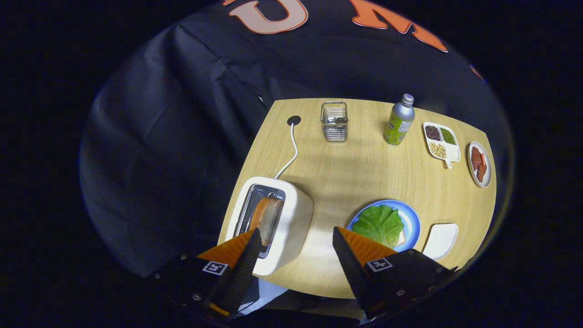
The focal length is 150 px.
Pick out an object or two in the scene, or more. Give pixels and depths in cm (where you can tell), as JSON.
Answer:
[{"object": "blue plate", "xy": [410, 221], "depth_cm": 27.9}, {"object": "leafy greens", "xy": [379, 224], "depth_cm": 29.7}, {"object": "wire basket", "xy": [334, 121]}, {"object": "wooden table", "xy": [355, 173], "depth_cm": 40.1}, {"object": "metal bottle", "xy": [400, 120], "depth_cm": 28.6}, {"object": "white toaster", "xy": [291, 218], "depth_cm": 24.1}]

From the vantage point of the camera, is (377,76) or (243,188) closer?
(243,188)

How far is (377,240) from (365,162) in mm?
251

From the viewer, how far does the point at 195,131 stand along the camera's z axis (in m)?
0.629

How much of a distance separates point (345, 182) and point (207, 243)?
796mm

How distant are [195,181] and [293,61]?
0.834 m

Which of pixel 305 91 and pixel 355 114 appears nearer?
pixel 355 114

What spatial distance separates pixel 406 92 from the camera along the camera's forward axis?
1.344 ft

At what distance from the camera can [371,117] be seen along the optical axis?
462mm

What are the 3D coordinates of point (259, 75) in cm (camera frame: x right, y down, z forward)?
(-20.6, -62.0, 67.3)

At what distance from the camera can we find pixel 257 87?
741 millimetres

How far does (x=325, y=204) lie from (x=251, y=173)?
0.928ft

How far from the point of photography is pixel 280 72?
643mm

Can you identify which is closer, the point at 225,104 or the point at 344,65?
the point at 344,65

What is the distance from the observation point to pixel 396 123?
30.3 cm

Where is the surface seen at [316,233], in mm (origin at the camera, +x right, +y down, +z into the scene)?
(55, 194, 363)

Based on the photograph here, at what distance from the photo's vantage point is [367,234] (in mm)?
294

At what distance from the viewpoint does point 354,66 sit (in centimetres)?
42.0
